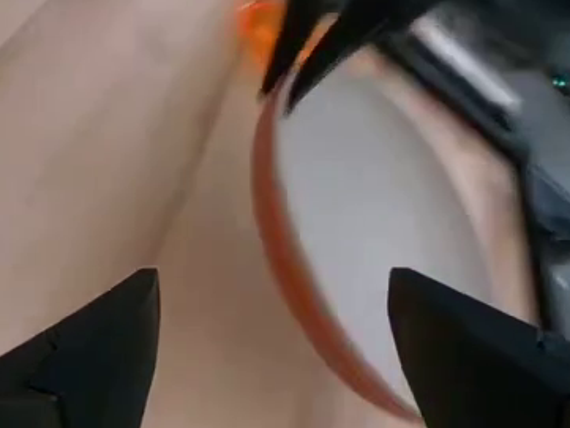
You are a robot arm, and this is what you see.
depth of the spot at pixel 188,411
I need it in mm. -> 262
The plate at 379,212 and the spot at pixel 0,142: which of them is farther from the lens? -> plate at 379,212
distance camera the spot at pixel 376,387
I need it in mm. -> 224
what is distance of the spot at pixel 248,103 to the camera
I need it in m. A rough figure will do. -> 0.41
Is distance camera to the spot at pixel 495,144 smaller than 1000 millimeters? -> yes
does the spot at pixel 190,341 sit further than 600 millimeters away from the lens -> no
